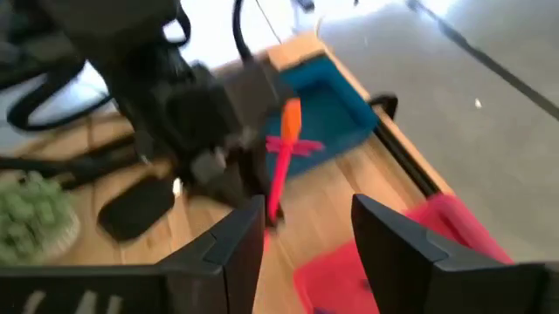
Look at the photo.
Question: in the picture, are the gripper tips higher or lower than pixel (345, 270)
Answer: higher

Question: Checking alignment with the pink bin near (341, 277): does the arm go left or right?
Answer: right

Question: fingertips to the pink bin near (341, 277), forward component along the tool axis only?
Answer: 9.1 in

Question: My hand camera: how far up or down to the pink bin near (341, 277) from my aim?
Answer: down by 10.0 in

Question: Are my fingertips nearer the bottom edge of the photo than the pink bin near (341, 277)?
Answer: no

